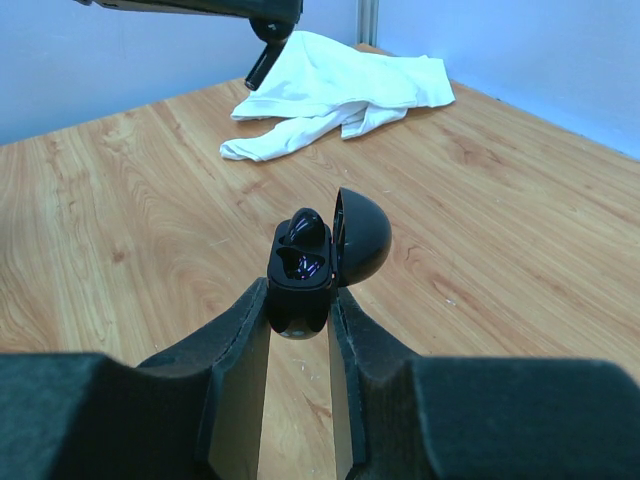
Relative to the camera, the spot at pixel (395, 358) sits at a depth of 76 millimetres.
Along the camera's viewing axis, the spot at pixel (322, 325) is 122 millimetres out.
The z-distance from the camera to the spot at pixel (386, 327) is 329 millimetres.
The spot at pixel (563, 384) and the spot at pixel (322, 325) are 92 millimetres apart.
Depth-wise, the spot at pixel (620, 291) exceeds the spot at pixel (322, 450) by 83 millimetres.
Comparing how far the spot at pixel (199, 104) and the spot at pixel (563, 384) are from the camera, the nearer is the spot at pixel (563, 384).
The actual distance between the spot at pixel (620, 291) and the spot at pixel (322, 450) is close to 297 millimetres.
